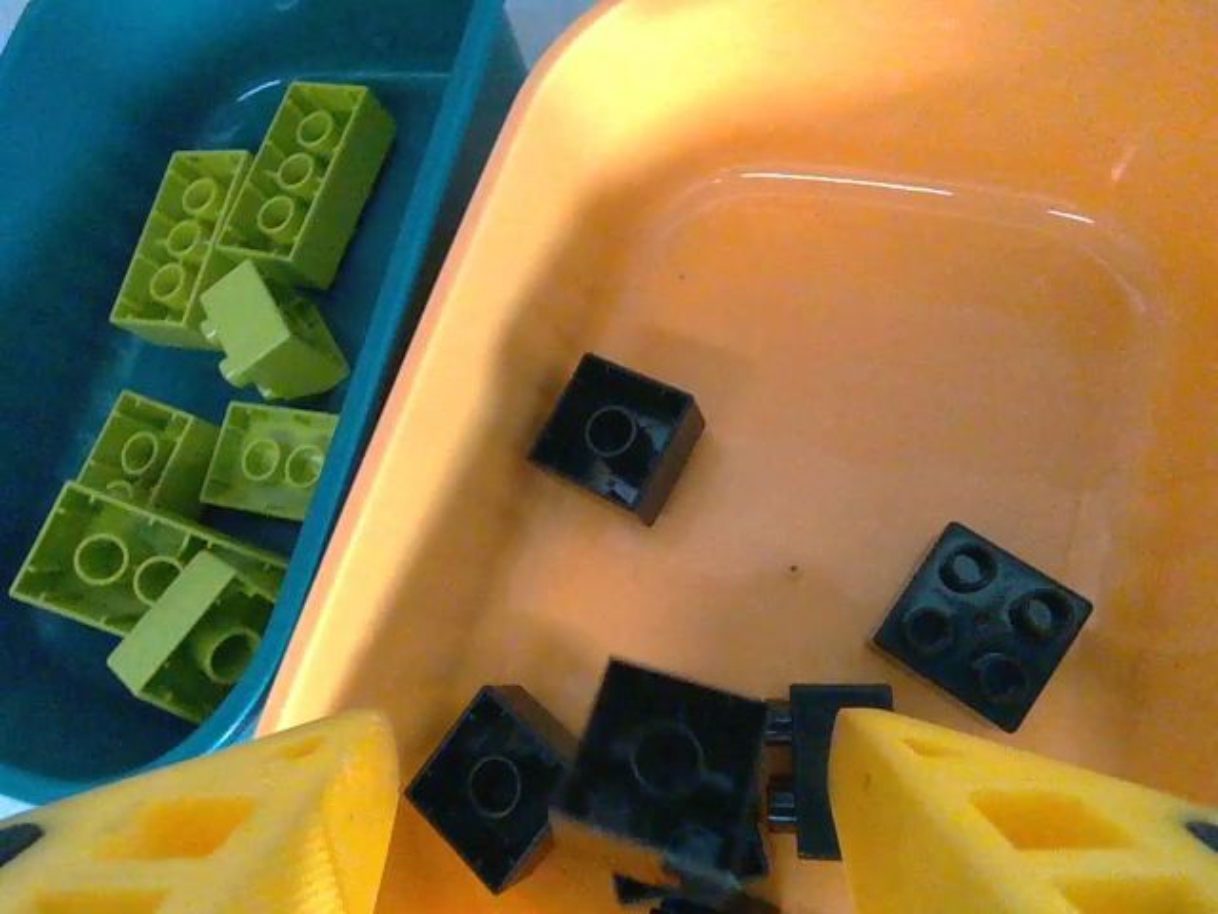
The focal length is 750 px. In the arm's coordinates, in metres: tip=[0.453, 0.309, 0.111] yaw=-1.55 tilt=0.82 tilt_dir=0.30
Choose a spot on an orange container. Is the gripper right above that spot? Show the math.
Orange container: at (906, 233)
Spot straight below the gripper: (688, 738)
Error right in the image ≈ 0.056 m
Error up in the image ≈ 0.125 m
Image right, in the arm's axes = (cos(yaw), sin(yaw)) = (cos(-1.55), sin(-1.55)) = (0.021, -1.000)
Image up, in the arm's axes = (-sin(yaw), cos(yaw)) = (1.000, 0.021)
Move = error right * image right + error up * image up = 0.056 * (0.021, -1.000) + 0.125 * (1.000, 0.021) = (0.126, -0.053) m
New position = tip + move = (0.453, 0.309) + (0.126, -0.053) = (0.579, 0.256) m
Length of the move = sqrt(0.126^2 + (-0.053)^2) = 0.137 m
Lined up (within 0.02 m)? 0.137 >= 0.02, so no
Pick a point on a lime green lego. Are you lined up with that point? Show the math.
Lime green lego: at (307, 189)
Spot straight below the gripper: (688, 738)
Error right in the image ≈ -0.119 m
Error up in the image ≈ 0.162 m
Image right, in the arm's axes = (cos(yaw), sin(yaw)) = (cos(-1.55), sin(-1.55)) = (0.021, -1.000)
Image up, in the arm's axes = (-sin(yaw), cos(yaw)) = (1.000, 0.021)
Move = error right * image right + error up * image up = -0.119 * (0.021, -1.000) + 0.162 * (1.000, 0.021) = (0.160, 0.122) m
New position = tip + move = (0.453, 0.309) + (0.160, 0.122) = (0.613, 0.431) m
Length of the move = sqrt(0.160^2 + 0.122^2) = 0.201 m
Lined up (within 0.02 m)? 0.201 >= 0.02, so no
